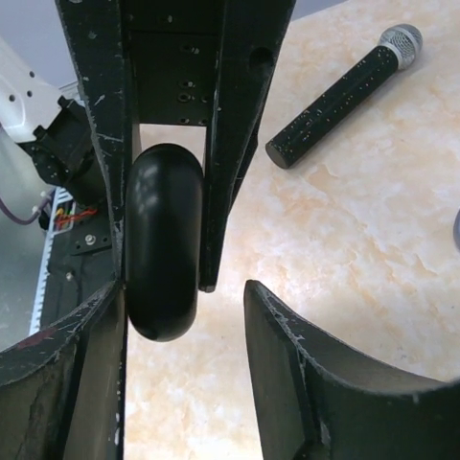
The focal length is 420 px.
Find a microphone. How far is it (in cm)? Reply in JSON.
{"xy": [397, 50], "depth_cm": 48.5}
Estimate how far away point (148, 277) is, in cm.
13.4
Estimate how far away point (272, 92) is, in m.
0.58
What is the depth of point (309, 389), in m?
0.07
